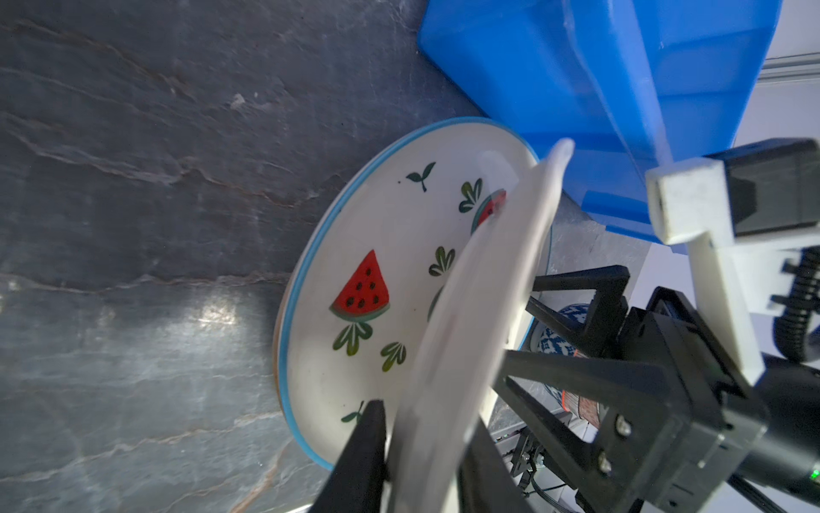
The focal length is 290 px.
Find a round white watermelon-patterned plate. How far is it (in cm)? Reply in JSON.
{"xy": [399, 221], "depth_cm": 15.1}
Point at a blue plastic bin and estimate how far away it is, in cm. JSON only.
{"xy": [633, 77], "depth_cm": 10.1}
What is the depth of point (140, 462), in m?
0.122
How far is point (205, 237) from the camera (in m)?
0.116
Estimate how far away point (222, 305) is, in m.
0.127
